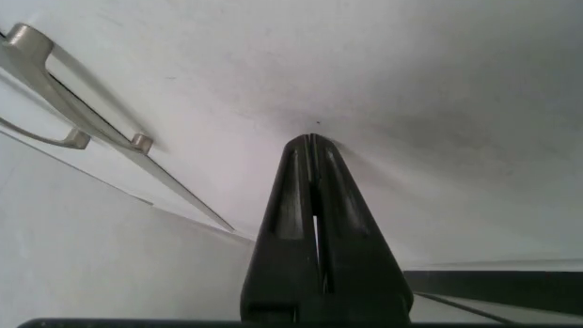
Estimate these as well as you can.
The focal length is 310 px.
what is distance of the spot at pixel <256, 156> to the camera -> roughly 23.9 centimeters
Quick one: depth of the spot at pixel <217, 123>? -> roughly 20.7 centimeters
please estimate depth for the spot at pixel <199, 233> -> roughly 86.6 centimeters
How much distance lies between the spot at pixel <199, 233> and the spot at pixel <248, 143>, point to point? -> roughly 71.6 centimeters
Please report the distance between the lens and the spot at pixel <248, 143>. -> roughly 22.2 centimeters
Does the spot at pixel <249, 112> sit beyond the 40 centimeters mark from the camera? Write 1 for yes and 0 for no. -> 0
